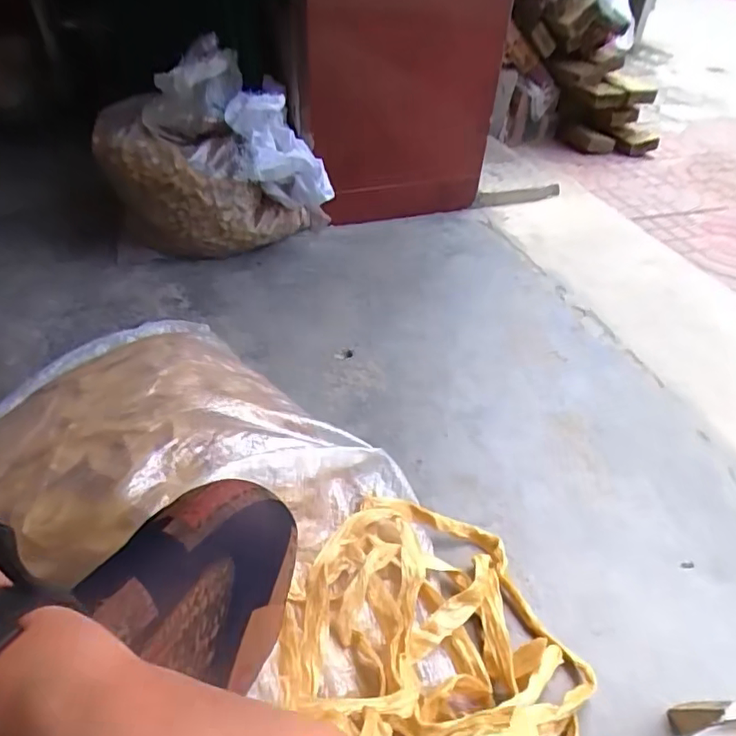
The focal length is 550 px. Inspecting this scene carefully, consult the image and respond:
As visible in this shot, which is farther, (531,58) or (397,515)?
(531,58)

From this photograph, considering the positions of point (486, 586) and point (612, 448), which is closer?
point (486, 586)

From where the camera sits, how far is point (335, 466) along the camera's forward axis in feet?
2.534

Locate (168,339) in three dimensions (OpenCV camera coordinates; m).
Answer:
(-0.328, -0.047, 0.902)

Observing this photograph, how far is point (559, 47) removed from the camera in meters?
2.062

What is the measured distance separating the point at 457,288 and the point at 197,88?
0.702m

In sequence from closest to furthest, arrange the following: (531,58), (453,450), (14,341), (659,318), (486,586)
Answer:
(486,586) → (453,450) → (14,341) → (659,318) → (531,58)

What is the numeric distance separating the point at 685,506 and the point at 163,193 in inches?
46.84

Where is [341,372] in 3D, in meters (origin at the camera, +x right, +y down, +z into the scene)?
(-0.052, 0.009, 1.085)

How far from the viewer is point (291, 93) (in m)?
1.226

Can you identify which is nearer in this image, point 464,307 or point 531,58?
point 464,307

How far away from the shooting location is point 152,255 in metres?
1.367

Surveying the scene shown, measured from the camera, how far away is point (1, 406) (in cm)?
85.1

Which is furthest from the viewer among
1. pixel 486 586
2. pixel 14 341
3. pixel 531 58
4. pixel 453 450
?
pixel 531 58

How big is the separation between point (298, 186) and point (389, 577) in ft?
3.163

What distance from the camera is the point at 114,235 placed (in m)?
1.457

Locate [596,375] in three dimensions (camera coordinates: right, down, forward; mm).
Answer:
(462, 15, 1111)

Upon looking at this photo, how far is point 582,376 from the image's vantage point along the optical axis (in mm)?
1106

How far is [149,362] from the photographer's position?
843 mm

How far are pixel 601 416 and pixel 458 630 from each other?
526 mm

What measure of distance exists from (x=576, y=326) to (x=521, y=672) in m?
0.791

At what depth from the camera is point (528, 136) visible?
236.7 centimetres

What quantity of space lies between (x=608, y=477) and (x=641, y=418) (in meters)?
0.174
